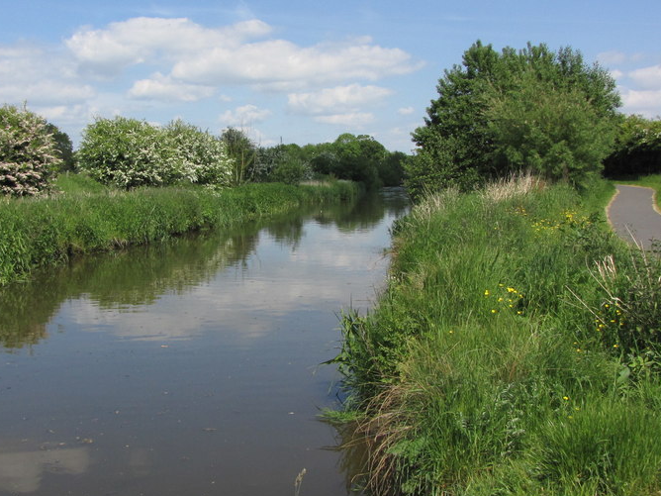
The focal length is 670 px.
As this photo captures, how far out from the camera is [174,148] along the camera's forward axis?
2942 cm

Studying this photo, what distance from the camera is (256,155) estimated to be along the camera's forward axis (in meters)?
45.9

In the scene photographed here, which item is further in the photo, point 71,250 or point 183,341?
point 71,250

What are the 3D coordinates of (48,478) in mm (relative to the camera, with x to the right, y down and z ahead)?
(-2423, 1984, 5634)

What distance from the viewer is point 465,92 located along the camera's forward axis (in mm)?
33854

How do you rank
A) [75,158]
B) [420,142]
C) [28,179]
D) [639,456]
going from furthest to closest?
[420,142] > [75,158] > [28,179] > [639,456]

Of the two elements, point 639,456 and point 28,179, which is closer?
point 639,456

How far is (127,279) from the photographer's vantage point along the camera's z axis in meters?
15.2

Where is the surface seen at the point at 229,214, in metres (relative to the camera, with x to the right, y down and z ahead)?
(-4.62, -1.53, 30.06)

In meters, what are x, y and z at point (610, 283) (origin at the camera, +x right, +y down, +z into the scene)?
(2.74, 0.35, 6.77)

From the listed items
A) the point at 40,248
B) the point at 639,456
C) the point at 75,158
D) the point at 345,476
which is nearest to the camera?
the point at 639,456

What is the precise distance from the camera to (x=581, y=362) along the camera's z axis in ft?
17.9

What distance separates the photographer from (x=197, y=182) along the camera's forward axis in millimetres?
32227

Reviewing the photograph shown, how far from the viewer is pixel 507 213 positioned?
1419 centimetres

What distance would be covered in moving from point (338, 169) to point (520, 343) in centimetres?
6844

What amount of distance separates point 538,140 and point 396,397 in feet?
71.8

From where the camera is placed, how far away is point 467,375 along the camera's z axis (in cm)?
521

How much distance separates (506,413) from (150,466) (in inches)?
123

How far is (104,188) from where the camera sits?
24903mm

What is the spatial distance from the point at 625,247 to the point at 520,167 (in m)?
20.5

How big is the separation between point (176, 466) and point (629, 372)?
3.83m

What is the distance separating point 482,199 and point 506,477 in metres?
13.3

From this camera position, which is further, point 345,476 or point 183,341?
point 183,341
